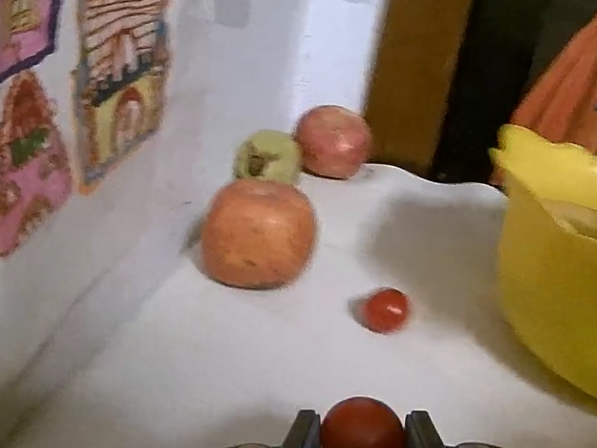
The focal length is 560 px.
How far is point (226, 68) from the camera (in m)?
0.332
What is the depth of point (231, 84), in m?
0.349
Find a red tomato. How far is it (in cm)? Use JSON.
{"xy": [363, 438], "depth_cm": 15.0}
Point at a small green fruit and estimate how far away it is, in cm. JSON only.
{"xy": [269, 158], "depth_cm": 39.9}
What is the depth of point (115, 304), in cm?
26.1
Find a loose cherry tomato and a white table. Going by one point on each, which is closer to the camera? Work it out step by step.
Loose cherry tomato: pixel (385, 310), depth: about 29.7 cm
White table: pixel (222, 370), depth: about 25.5 cm
Comparison: 25.5 < 29.7
Closer to the camera: white table
